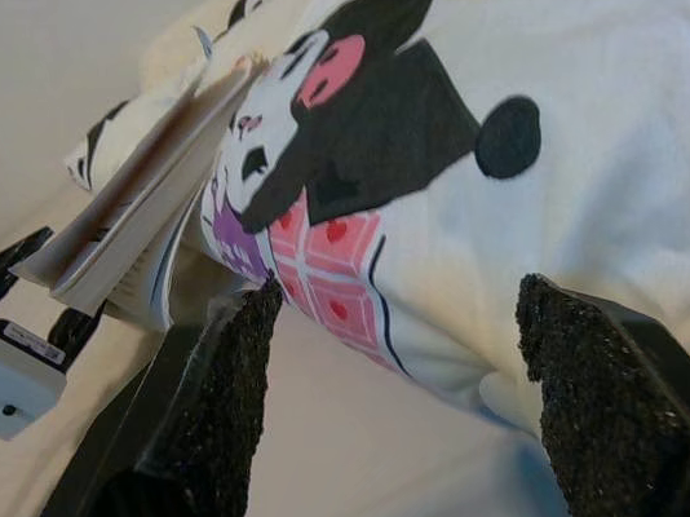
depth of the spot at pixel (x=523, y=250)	12.0 centimeters
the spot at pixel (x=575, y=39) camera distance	12.6 centimeters
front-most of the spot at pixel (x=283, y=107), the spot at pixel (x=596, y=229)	the spot at pixel (x=596, y=229)
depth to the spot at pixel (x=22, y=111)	87.9 centimeters
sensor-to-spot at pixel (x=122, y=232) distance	30.4 centimeters
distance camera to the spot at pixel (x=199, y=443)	6.4 centimeters
